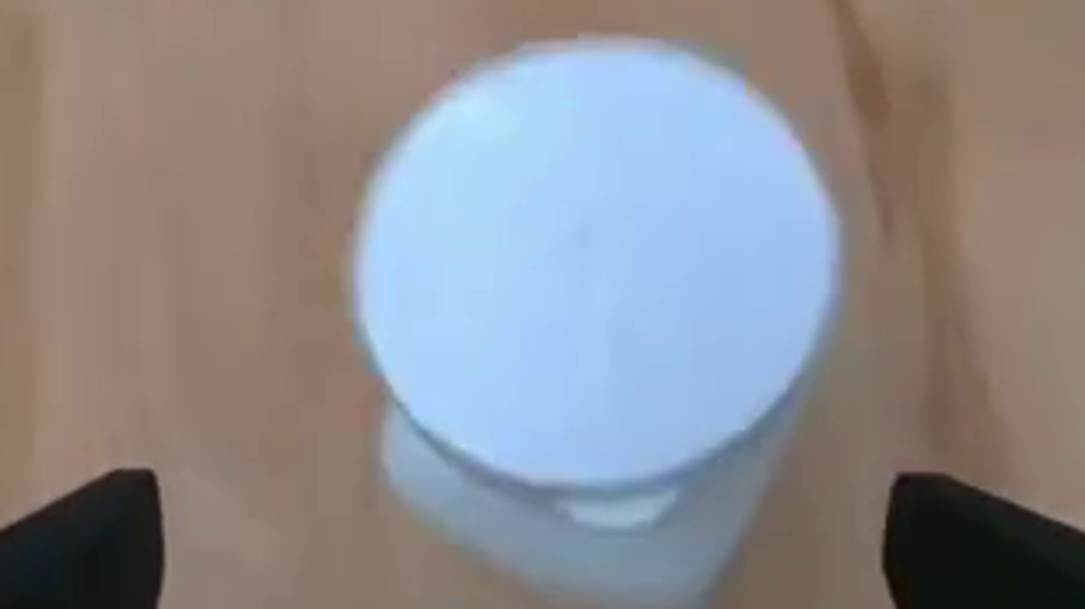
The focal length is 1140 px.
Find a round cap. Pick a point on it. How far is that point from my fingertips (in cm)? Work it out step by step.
Where the fingertips would meet: at (524, 542), depth ≈ 11.0 cm
Round cap: at (600, 215), depth ≈ 9.5 cm
Forward = object depth - fingertip depth = 9.5 - 11.0 = -1.5 cm
Right of the fingertips ≈ 0.5 cm
Down from the fingertips ≈ -3.0 cm
Total distance = √(forward² + right² + down²) = √((-1.5)² + 0.5² + (-3.0)²) = 3.4 cm
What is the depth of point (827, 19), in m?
0.183
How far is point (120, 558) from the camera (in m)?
0.095
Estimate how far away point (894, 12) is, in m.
0.181
